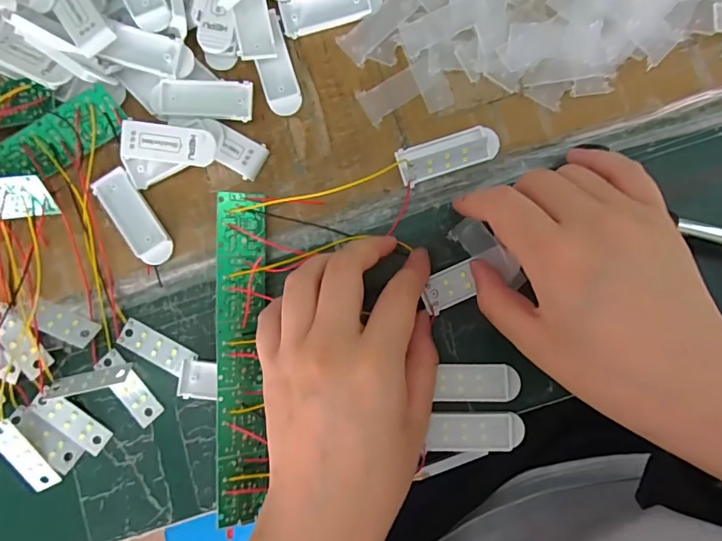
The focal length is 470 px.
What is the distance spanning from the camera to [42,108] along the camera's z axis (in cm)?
26.4

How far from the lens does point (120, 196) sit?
27.4cm

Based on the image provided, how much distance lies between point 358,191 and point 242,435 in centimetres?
14.8

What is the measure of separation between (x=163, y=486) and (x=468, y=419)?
175 mm

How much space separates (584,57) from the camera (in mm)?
250

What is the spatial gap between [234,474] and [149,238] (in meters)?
0.14

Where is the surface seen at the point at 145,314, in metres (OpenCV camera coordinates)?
(-0.124, 0.025, 0.277)

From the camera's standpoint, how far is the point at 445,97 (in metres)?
0.27

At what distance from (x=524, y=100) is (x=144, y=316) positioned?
25.0 cm

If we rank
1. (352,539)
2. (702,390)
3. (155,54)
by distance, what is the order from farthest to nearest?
(155,54), (352,539), (702,390)

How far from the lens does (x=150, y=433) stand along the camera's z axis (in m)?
0.27

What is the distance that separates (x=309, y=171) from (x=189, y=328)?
0.11 meters

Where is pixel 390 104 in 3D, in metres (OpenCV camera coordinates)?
(0.017, -0.095, 0.269)

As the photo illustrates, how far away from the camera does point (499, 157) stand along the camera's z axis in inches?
10.45

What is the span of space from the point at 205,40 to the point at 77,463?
249mm

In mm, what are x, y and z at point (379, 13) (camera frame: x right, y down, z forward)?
(11, -146, 267)

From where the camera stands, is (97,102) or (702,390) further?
(97,102)

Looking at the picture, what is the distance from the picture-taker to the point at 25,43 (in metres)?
0.26

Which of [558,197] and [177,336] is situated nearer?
[558,197]

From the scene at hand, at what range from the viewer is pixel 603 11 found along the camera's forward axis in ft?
0.81

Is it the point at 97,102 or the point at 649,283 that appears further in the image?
the point at 97,102

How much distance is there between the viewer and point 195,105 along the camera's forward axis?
26.8 centimetres

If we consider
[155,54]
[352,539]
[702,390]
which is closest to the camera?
[702,390]
